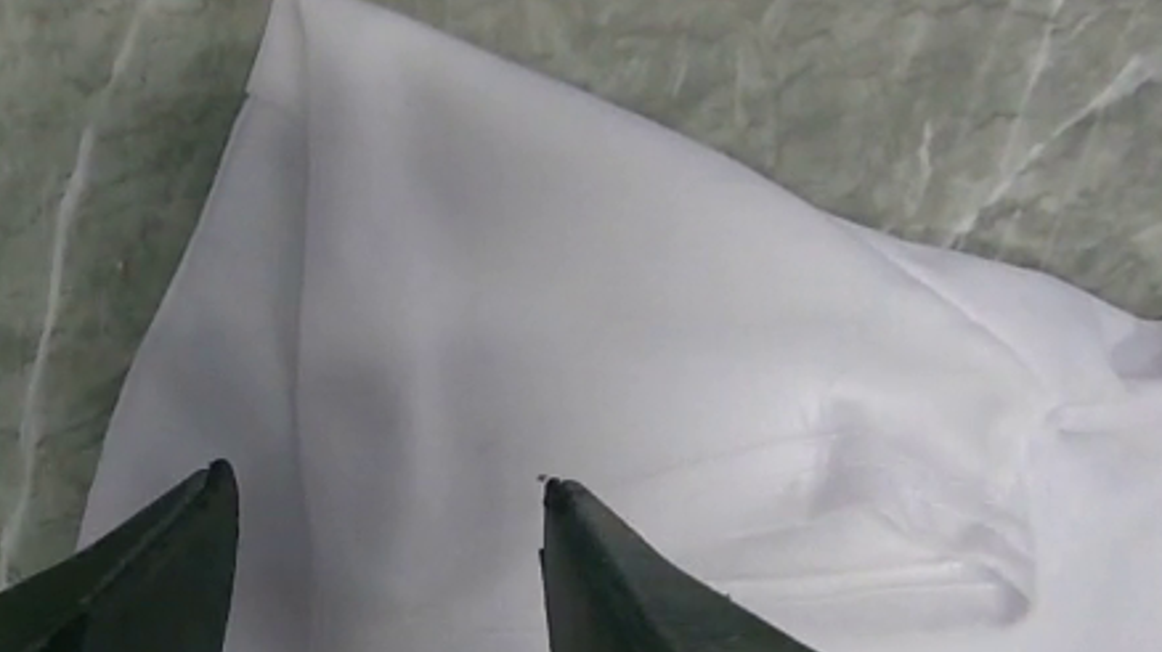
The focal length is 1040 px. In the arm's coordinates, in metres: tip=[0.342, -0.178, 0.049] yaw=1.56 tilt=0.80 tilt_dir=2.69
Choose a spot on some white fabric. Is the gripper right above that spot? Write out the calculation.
White fabric: at (465, 282)
Spot straight below the gripper: (316, 445)
Offset right in the image ≈ 0.027 m
Offset up in the image ≈ 0.028 m
Image right, in the arm's axes = (cos(yaw), sin(yaw)) = (cos(1.56), sin(1.56)) = (0.011, 1.000)
Image up, in the arm's axes = (-sin(yaw), cos(yaw)) = (-1.000, 0.011)
Move = offset right × image right + offset up × image up = 0.027 × (0.011, 1.000) + 0.028 × (-1.000, 0.011) = (-0.028, 0.027) m
New position = tip + move = (0.342, -0.178) + (-0.028, 0.027) = (0.314, -0.151) m
Length of the move = √((-0.028)² + 0.027²) = 0.039 m
Lined up (within 0.02 m)? 0.039 ≥ 0.02, so no
